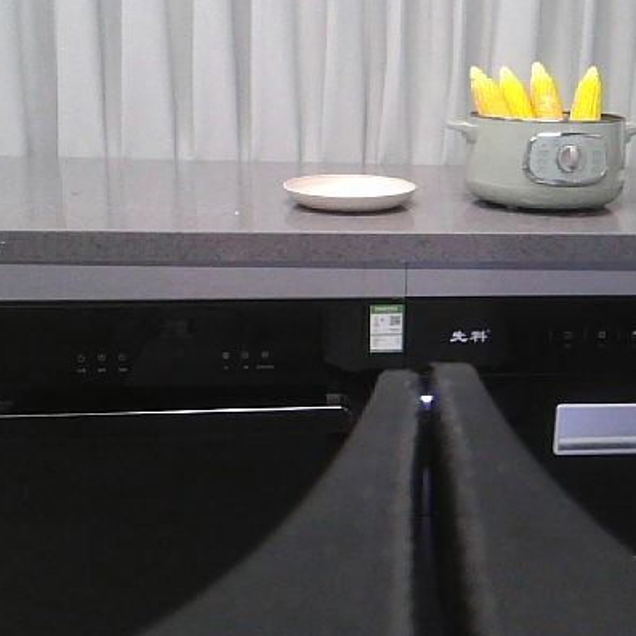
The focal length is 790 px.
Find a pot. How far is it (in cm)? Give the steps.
Pixel: (527, 162)
Endpoints: (468, 160), (623, 162)
Span in pixels = sqrt((623 - 468)**2 + (162 - 160)**2) = 155 px
True span ~ 22.5 cm
Depth = focal length * true span / span in pixels = 790 * 22.5 / 155 = 114.7 cm
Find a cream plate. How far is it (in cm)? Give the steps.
Pixel: (321, 191)
Endpoints: (289, 193), (412, 193)
Span in pixels = 412 - 289 = 123 px
True span ~ 17.3 cm
Depth = focal length * true span / span in pixels = 790 * 17.3 / 123 = 111.1 cm
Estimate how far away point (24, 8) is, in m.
1.523
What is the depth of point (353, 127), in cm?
160.2
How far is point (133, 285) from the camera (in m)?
0.981
